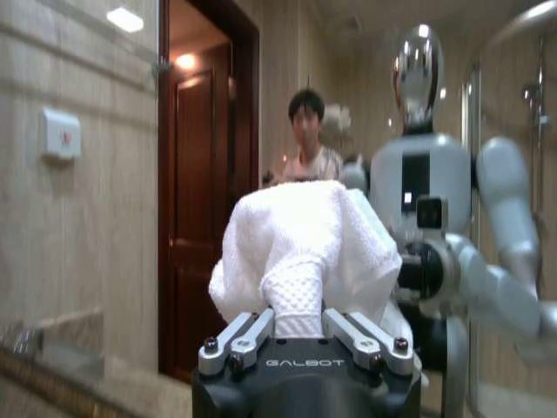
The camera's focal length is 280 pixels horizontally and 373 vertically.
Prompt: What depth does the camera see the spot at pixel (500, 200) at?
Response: In this image, the depth of the spot at pixel (500, 200) is roughly 620 millimetres.

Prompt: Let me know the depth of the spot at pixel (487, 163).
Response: Seen from the camera, the spot at pixel (487, 163) lies at a depth of 657 millimetres.

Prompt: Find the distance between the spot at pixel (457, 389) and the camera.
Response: Seen from the camera, the spot at pixel (457, 389) lies at a depth of 697 millimetres.

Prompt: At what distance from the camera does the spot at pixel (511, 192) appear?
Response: The distance between the camera and the spot at pixel (511, 192) comes out to 611 millimetres.

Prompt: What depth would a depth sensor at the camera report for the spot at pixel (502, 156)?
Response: The distance between the lens and the spot at pixel (502, 156) is 648 millimetres.

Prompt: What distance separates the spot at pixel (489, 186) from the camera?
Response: The range from the camera to the spot at pixel (489, 186) is 643 millimetres.

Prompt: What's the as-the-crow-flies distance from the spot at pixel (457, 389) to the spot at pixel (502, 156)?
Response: The distance separating the spot at pixel (457, 389) and the spot at pixel (502, 156) is roughly 437 millimetres.

